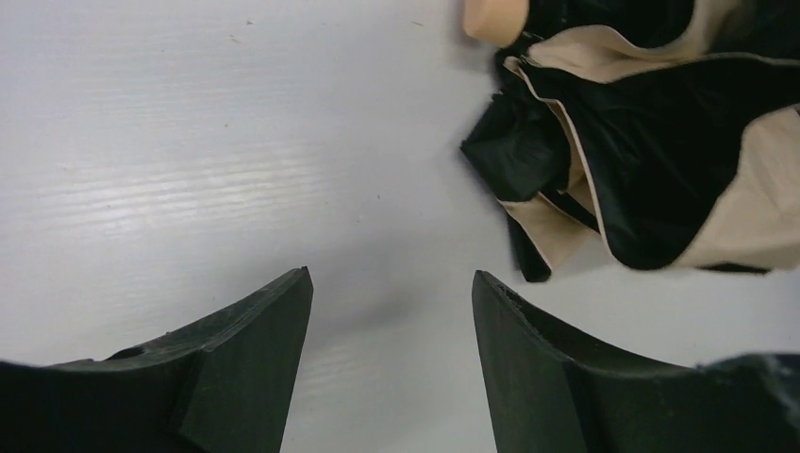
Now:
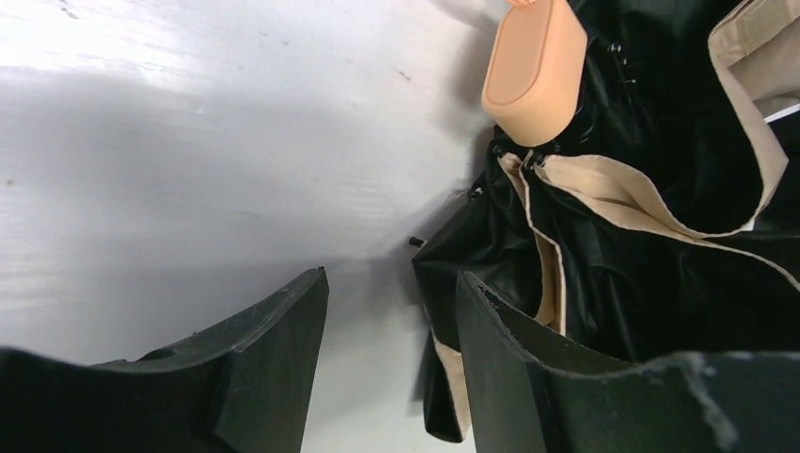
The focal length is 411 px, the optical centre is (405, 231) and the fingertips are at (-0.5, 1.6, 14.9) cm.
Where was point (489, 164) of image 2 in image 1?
[498, 66]
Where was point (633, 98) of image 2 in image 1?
out of view
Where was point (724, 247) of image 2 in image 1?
[710, 56]
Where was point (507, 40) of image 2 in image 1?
out of view
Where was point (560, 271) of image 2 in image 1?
[569, 122]
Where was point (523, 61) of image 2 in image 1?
out of view
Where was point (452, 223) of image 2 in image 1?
[484, 118]
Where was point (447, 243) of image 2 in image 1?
[485, 129]
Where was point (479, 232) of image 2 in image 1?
[506, 113]
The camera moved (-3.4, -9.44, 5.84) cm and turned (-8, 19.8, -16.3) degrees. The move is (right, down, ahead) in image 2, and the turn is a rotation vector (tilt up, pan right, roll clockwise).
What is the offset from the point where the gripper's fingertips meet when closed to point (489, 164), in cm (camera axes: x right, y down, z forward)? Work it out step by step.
Same point in image 1: (498, 66)
Lens distortion: small
Without the rotation = (498, 66) rotated by (8, -19.8, 16.3) degrees = (409, 17)
Shift in y = 17 - 164 = -147 px
Pixels from centre = 17 - 231 = -214 px
Depth = (focal length * move down - pixels from centre * move ahead) / shift = (411 * (-9.44) - (-214) * 5.84) / (-147) = (-3879.84 - (-1249.76)) / (-147) = -2630.08 / (-147) = 17.9 cm
Right of the camera = (x - centre x) * depth / focal length = (489 - 405) * 17.9 / 411 = 3.7 cm
Down from the camera = (y - centre y) * depth / focal length = (164 - 231) * 17.9 / 411 = -2.9 cm
From the fingertips = (right, down, depth) - fingertips = (3.7, -2.9, 17.9) - (-0.5, 1.6, 14.9) = (4.2, -4.5, 3.0) cm
Between the fingers? no
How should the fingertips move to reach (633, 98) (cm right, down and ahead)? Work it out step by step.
Same point in image 1: out of view, so can't triangulate
Depth ≈ 20.3 cm
Right of the camera = (x - centre x) * depth / focal length = (633 - 405) * 20.3 / 411 = 11.3 cm
Down from the camera = (y - centre y) * depth / focal length = (98 - 231) * 20.3 / 411 = -6.6 cm
From the fingertips = (right, down, depth) - fingertips = (11.3, -6.6, 20.3) - (-0.5, 1.6, 14.9) = (11.8, -8.2, 5.4) cm
Between the fingers? no
